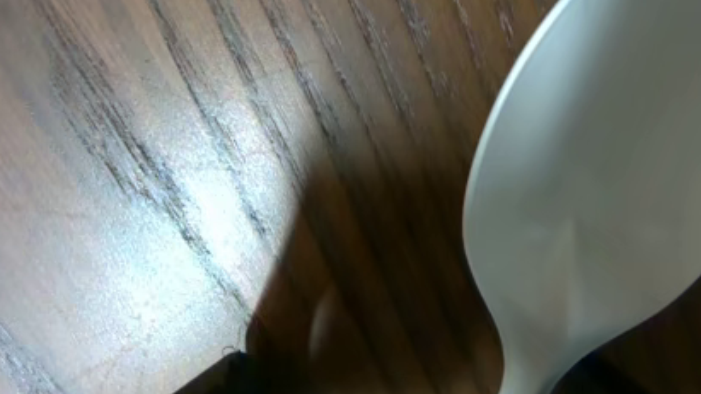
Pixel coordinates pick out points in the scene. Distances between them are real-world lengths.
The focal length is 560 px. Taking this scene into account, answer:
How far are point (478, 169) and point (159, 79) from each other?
49 mm

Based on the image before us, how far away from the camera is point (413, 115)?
8.1 centimetres

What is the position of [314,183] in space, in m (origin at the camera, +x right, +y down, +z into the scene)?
(-0.005, -0.002, 0.087)

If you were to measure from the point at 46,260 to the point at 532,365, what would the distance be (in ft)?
0.270

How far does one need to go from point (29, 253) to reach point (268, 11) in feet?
0.188

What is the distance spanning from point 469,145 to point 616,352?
44 mm

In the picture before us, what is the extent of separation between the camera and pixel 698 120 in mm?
73

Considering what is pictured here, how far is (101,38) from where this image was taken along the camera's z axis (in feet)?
0.275

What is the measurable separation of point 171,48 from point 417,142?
0.038 metres

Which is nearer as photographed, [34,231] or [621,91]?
[621,91]

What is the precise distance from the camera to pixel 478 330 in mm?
91

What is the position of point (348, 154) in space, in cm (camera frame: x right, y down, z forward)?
(0.0, -0.6, 8.4)

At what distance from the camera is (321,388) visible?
99 millimetres

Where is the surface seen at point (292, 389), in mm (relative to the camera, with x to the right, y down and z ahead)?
(-10, 34, 99)

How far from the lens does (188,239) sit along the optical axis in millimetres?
92

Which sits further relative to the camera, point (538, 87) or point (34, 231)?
point (34, 231)

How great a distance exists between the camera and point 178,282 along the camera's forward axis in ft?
0.312

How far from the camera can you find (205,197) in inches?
3.53

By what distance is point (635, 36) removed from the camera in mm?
70
